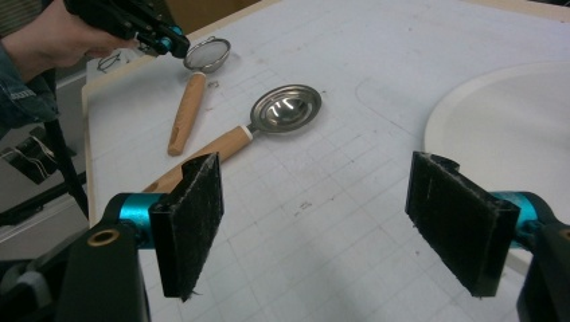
> Could you estimate how far the point at (183, 223) is from the camera? (in inches) Use a full sentence.
The camera sees the point at (183, 223) at a depth of 2.9 inches.
> what depth is the point at (90, 195) at
(in inches) Use a full sentence.
The z-distance from the camera to the point at (90, 195) is 11.6 inches.
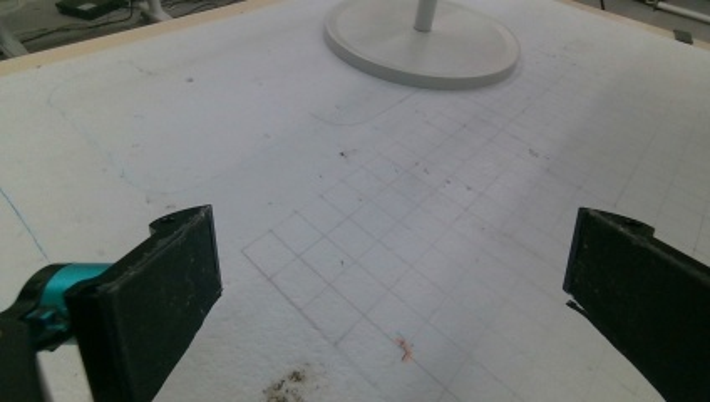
> Could you estimate how far the point at (151, 108) is from the camera? (in inches) Use a full sentence.
The camera sees the point at (151, 108) at a depth of 10.7 inches.
> what depth is the point at (412, 267) at
(in inches) Use a full sentence.
The z-distance from the camera to the point at (412, 267) is 7.8 inches.
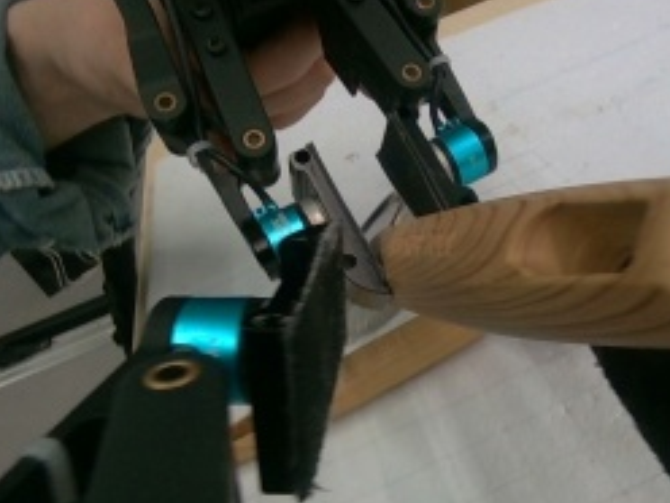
> Could you estimate how far the point at (563, 480) is from the camera? (in inches) Use a full sentence.
The camera sees the point at (563, 480) at a depth of 7.5 inches.
> what depth is the point at (41, 333) at
(in inches) Use a full sentence.
The z-distance from the camera to the point at (41, 333) is 59.1 inches.
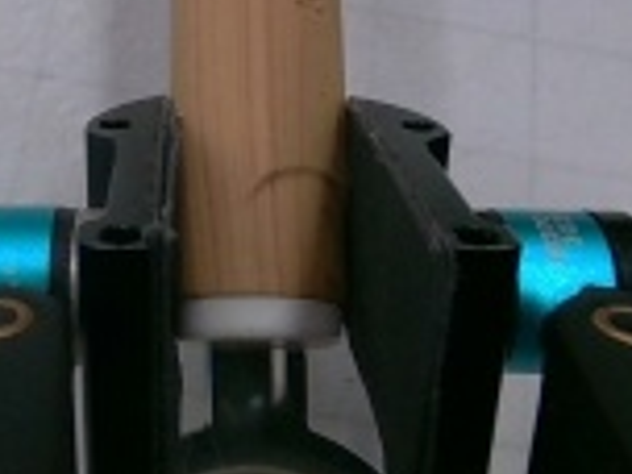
> Could you estimate how far the point at (467, 160) is from the camera? (in inches) Use a full sentence.
The camera sees the point at (467, 160) at a depth of 5.3 inches.
> what depth is the point at (239, 313) at
(in inches) Use a full sentence.
The z-distance from the camera to the point at (239, 313) is 3.3 inches.
